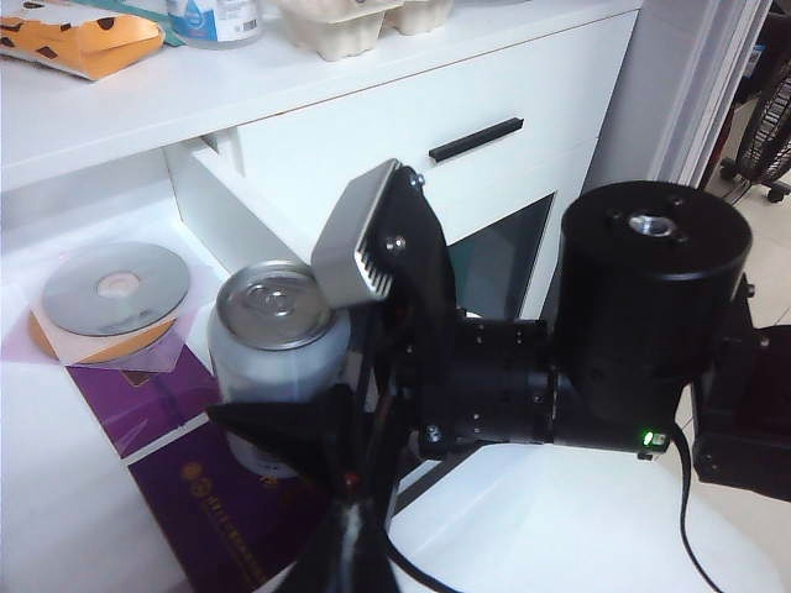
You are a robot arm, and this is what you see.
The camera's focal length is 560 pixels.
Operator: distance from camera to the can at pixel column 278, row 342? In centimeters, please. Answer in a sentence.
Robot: Seen from the camera, the can at pixel column 278, row 342 lies at a depth of 24.2 cm.
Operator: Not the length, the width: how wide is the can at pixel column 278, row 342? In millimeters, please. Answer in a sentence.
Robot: A gripper closing on the can at pixel column 278, row 342 needs an opening of about 63 mm.
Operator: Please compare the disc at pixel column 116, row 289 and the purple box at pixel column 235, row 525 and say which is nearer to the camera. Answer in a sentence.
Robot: Between the disc at pixel column 116, row 289 and the purple box at pixel column 235, row 525, the one more in the foreground is the purple box.
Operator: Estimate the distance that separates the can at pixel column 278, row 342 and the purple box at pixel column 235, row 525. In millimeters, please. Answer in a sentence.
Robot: The vector from the can at pixel column 278, row 342 to the purple box at pixel column 235, row 525 has a length of 192 mm.
